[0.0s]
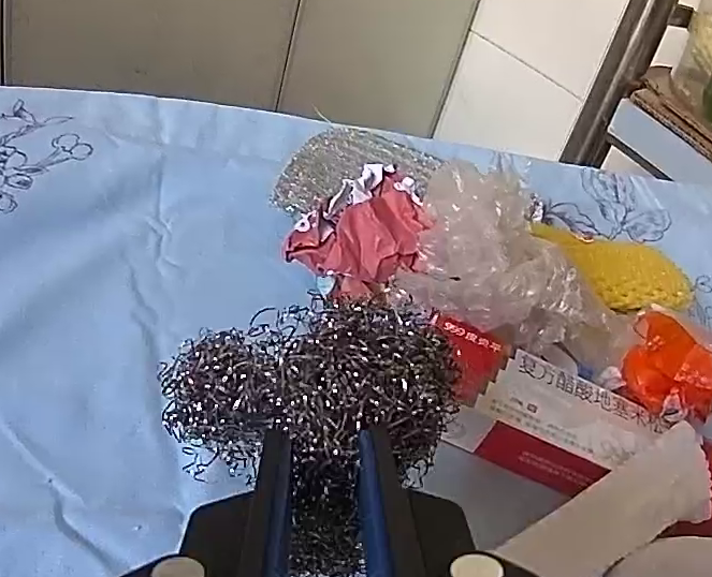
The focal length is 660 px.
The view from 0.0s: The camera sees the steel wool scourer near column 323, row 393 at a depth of 13 centimetres.
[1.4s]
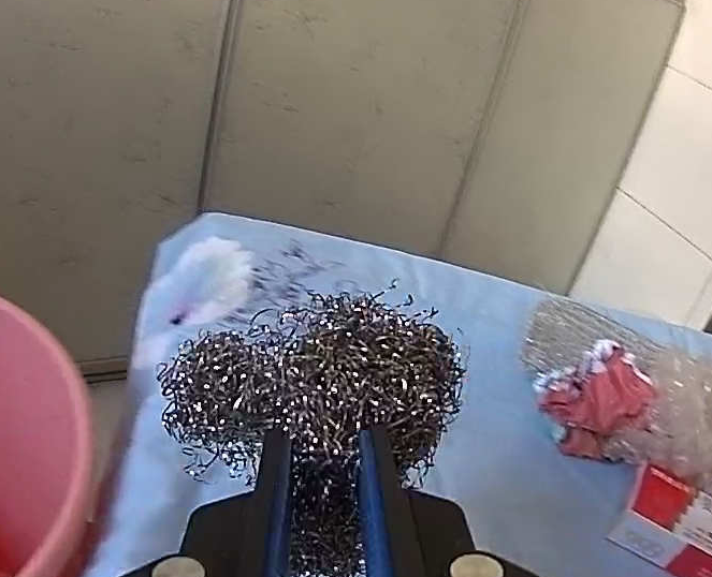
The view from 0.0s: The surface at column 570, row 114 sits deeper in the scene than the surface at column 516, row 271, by 77 centimetres.
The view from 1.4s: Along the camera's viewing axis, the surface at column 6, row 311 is 28 centimetres out.
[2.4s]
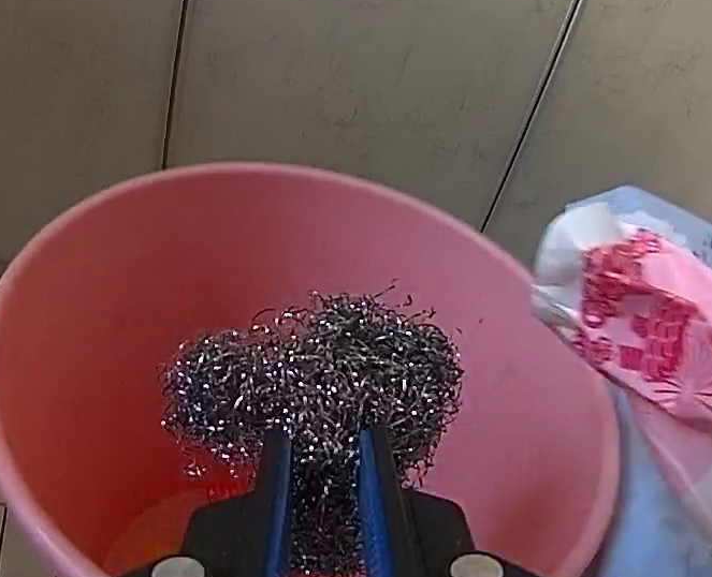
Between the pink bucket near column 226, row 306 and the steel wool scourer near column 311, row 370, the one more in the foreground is the steel wool scourer.
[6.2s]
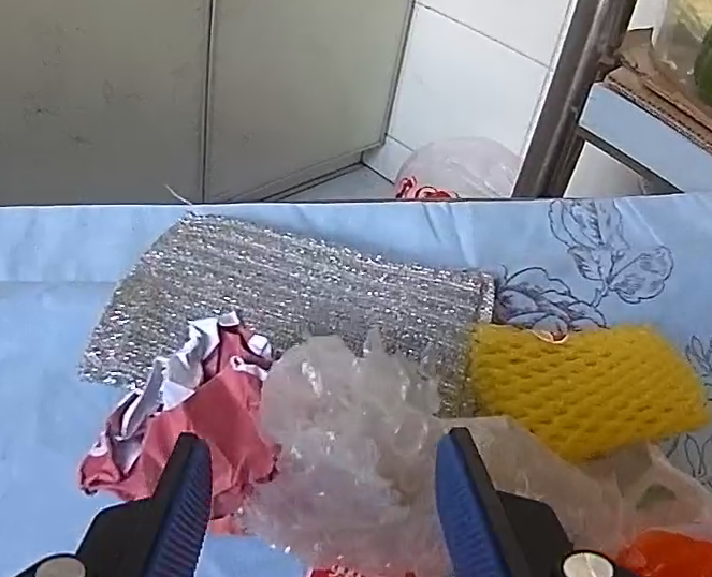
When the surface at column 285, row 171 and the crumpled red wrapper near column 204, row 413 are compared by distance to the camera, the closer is the crumpled red wrapper near column 204, row 413.
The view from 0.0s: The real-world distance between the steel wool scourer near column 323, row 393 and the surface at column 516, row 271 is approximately 12 centimetres.
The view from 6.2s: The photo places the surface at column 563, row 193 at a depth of 48 centimetres.
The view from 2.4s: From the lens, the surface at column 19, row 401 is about 19 centimetres away.
